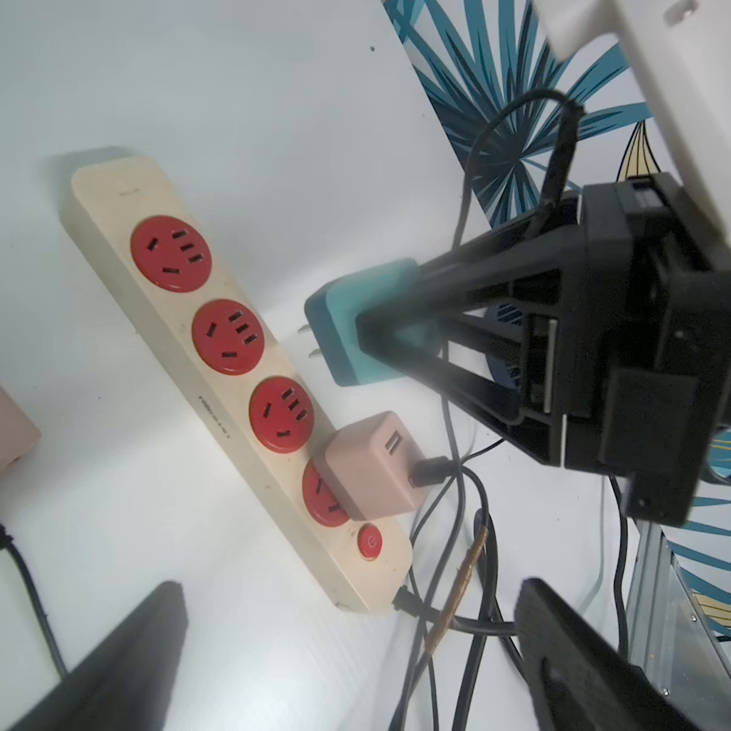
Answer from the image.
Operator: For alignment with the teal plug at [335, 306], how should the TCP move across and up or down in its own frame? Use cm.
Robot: Left: 0.5 cm, up: 3.4 cm
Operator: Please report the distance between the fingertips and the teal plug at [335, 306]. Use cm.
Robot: 9.9 cm
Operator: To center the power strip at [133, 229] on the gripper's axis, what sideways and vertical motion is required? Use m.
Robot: Left: 0.100 m, up: 0.054 m
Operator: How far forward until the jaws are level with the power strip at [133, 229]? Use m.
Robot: 0.133 m
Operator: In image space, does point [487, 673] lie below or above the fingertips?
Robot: Below
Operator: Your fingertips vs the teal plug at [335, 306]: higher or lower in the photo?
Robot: Lower
